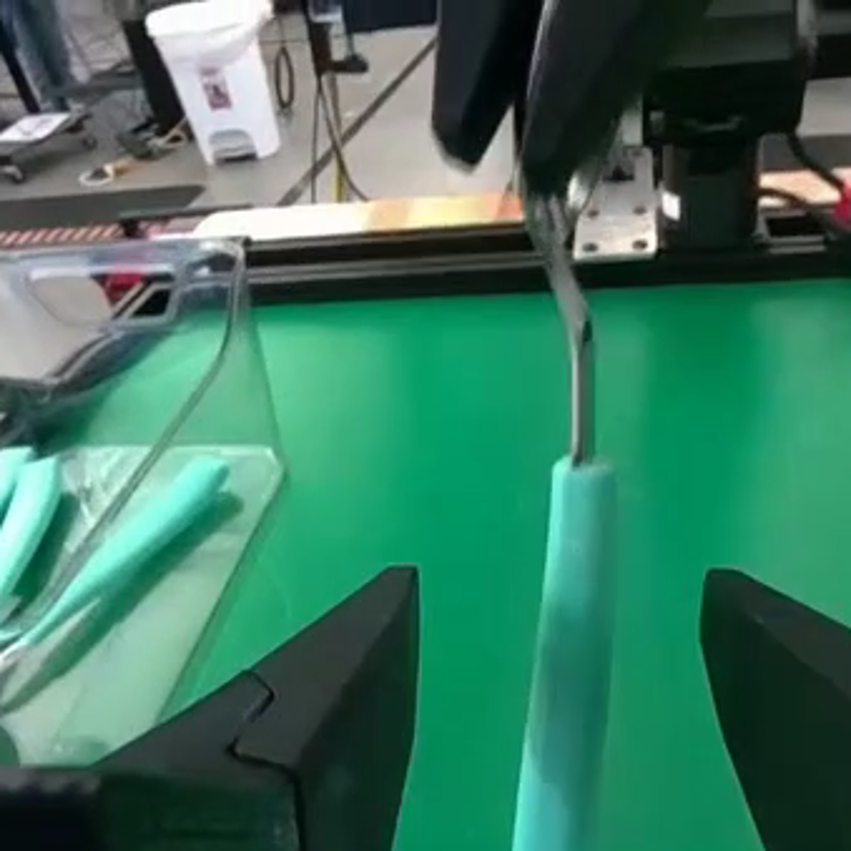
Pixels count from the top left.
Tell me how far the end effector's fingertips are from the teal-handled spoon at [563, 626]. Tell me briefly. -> The distance from the fingertips to the teal-handled spoon at [563, 626] is 0.5 cm.
